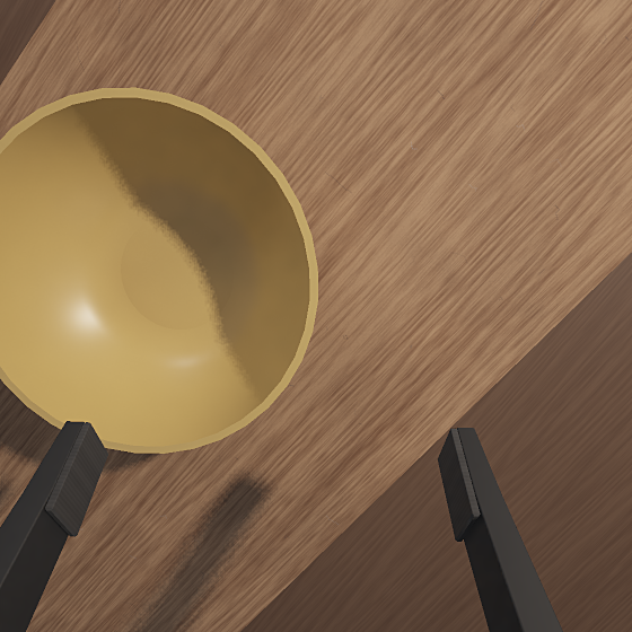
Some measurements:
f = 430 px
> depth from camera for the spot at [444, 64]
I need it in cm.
18.0 centimetres
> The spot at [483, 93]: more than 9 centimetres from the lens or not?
Yes
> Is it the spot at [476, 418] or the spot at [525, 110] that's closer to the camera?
The spot at [525, 110]
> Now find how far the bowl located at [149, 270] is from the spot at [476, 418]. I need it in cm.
16.9 centimetres
